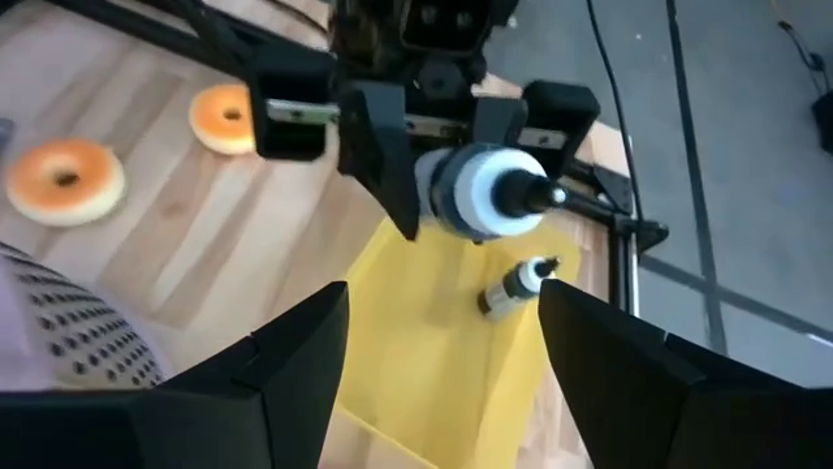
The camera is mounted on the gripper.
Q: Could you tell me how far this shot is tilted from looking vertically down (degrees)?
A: 32
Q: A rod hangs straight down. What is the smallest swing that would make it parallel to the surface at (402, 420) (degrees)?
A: 90
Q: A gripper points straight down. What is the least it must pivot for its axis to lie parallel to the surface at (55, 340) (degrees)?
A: 2
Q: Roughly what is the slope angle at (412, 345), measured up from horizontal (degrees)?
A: 1
